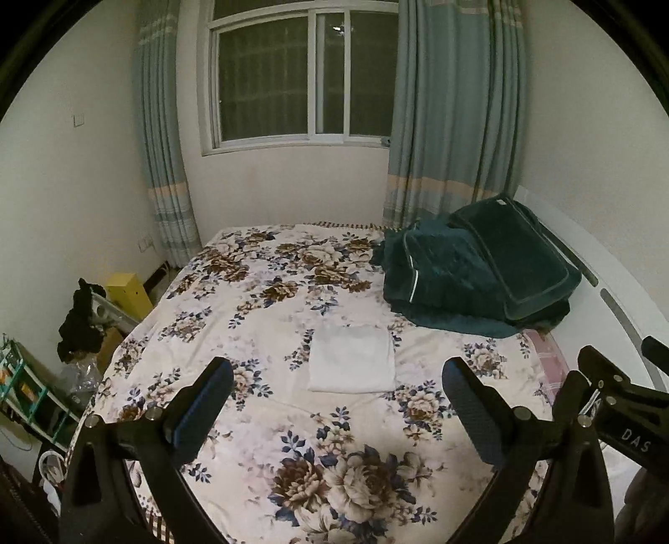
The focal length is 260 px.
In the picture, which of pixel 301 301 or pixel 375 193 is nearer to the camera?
pixel 301 301

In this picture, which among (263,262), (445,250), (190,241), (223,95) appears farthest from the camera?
(190,241)

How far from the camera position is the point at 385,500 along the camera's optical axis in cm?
45.3

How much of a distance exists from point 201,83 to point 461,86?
195.2 centimetres

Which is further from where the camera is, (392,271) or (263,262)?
(263,262)

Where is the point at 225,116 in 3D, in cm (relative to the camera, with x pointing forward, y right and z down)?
(168.1, -94.0, -140.0)

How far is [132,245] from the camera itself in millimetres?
1719

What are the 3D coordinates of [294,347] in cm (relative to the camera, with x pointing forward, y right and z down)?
(84.5, -14.3, 21.9)

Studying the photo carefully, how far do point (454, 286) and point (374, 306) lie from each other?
325mm

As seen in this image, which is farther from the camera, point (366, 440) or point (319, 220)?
point (319, 220)

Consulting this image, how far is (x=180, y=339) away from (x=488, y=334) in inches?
46.79

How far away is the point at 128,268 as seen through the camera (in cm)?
168.2

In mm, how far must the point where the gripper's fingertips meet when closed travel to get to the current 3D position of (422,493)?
633

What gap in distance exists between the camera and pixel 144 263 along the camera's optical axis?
6.206ft

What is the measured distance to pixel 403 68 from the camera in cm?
112.5

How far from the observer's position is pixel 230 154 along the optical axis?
1.717 m

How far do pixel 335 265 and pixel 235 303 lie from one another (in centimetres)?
49.8

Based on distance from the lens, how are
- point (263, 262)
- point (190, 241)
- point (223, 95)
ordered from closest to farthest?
point (263, 262), point (223, 95), point (190, 241)

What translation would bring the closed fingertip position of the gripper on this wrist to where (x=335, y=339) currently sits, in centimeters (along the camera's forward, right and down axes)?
(74.2, -0.5, 16.2)

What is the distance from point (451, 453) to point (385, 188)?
166.8 cm

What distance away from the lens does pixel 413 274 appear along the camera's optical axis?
93.5 centimetres

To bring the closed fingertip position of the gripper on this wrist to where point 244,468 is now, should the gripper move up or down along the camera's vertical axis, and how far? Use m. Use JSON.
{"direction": "down", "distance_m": 0.443}

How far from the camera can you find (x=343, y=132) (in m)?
1.657

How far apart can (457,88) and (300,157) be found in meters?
1.243

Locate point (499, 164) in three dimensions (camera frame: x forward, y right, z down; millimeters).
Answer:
(1433, 1172, -850)

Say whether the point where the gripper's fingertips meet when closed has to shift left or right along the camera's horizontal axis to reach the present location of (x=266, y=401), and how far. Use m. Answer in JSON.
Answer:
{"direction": "left", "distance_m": 0.204}

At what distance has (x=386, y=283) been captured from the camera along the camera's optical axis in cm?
100.8
